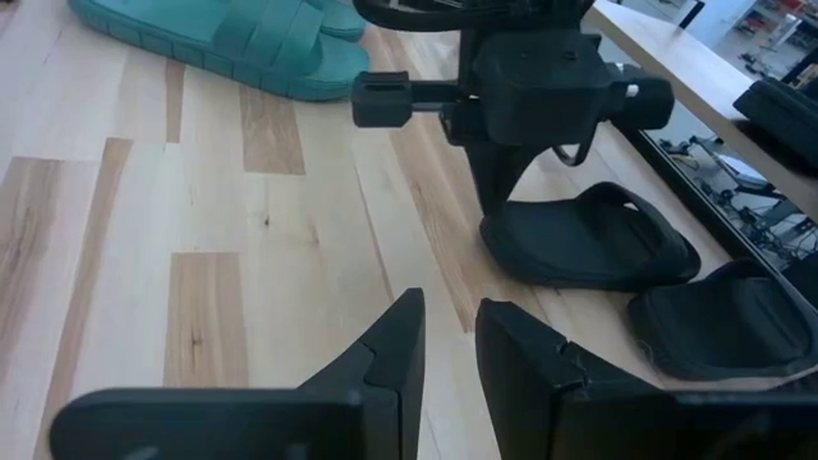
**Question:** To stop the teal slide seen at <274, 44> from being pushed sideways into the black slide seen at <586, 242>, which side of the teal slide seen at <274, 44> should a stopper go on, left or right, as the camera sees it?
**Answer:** right

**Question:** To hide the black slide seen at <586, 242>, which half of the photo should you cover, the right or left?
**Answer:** right

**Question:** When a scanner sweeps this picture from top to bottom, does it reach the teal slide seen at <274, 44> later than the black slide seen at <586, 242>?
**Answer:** no

